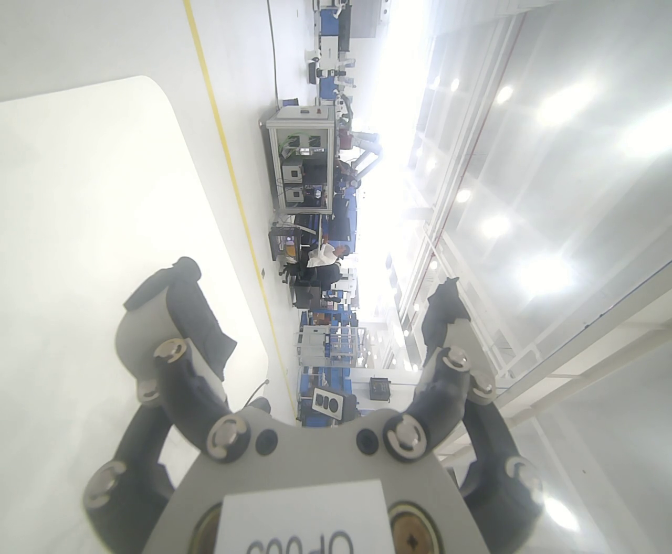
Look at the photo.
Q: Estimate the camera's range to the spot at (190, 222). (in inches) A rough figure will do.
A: I'd say 17 inches.
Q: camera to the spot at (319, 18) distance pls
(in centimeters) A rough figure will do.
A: Looks like 559 centimeters.
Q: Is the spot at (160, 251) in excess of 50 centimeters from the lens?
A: no
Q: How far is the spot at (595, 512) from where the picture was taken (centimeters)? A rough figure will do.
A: I'd estimate 288 centimeters.
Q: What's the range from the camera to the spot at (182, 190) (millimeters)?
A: Roughly 413 millimeters.
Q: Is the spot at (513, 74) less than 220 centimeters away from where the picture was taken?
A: no
